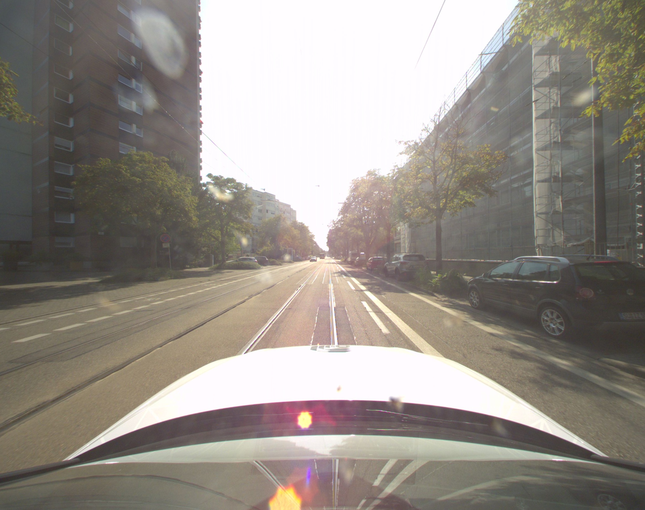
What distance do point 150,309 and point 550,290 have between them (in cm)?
982

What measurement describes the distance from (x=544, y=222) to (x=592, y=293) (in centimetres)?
1404

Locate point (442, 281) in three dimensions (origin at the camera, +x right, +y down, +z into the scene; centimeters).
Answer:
(464, 111, 973)

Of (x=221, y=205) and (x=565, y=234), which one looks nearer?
(x=565, y=234)

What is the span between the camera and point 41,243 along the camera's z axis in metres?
27.7

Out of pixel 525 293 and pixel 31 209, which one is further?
pixel 31 209

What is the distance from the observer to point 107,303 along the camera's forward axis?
8.54 metres

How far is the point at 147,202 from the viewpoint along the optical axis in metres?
14.3

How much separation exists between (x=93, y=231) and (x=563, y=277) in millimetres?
31893

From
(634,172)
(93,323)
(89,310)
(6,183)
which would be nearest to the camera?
(93,323)

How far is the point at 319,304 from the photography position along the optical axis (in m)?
7.48

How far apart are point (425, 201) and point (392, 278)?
6754 millimetres

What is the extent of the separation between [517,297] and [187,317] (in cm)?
791

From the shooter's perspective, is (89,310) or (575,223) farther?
(575,223)

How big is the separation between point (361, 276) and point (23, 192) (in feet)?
154

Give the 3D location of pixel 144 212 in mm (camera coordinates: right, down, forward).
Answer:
(-11712, -2605, 15490)

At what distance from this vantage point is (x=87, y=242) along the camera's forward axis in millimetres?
26041

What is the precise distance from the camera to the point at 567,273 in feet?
17.6

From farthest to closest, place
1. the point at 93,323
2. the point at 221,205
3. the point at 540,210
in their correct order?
the point at 221,205 > the point at 540,210 > the point at 93,323

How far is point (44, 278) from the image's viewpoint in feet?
59.8

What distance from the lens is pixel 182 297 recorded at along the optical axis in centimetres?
918

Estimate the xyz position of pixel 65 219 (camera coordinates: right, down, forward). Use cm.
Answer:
(-3028, -389, 2790)

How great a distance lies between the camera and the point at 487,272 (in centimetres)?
650
